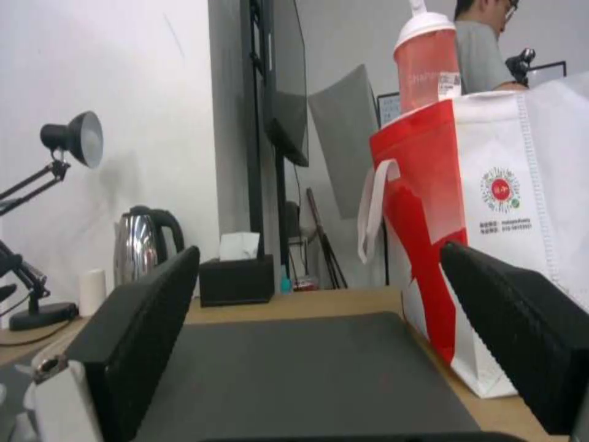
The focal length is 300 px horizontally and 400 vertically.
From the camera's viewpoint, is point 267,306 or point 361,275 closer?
point 267,306

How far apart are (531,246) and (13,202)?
3.812ft

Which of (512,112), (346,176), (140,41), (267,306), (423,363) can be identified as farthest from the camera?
(346,176)

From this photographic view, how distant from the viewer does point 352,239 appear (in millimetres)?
3272

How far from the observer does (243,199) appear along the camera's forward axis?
118.6 cm

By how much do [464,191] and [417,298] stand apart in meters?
0.142

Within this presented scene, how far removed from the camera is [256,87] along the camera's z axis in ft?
3.672

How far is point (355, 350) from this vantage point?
515 millimetres

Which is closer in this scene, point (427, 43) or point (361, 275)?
point (427, 43)

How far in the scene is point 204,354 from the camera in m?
0.550

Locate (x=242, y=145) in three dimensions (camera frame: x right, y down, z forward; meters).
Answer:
(-0.219, -0.245, 1.202)

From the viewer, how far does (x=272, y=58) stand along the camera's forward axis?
872mm

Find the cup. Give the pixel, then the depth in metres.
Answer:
[428, 61], 0.425 metres

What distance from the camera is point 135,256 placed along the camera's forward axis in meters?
0.856

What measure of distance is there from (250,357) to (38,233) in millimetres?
1020

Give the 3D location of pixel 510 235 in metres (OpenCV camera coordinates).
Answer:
(0.258, 0.008, 0.362)

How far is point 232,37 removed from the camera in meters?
1.133

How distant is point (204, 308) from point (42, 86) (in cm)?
86.5
